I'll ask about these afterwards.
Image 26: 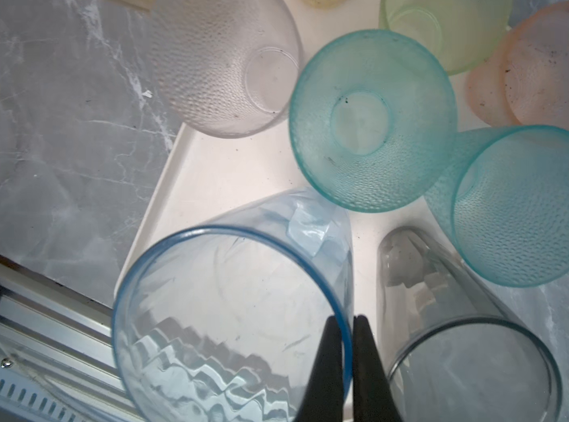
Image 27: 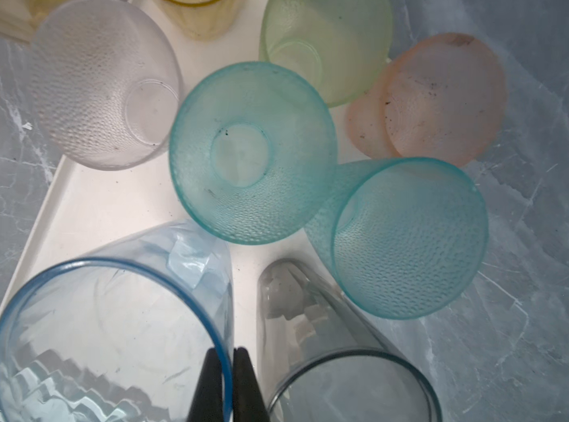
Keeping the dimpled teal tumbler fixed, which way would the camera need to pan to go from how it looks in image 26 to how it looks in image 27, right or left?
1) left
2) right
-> 2
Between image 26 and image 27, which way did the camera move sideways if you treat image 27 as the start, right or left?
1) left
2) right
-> 1
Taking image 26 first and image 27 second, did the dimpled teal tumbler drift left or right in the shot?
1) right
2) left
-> 2
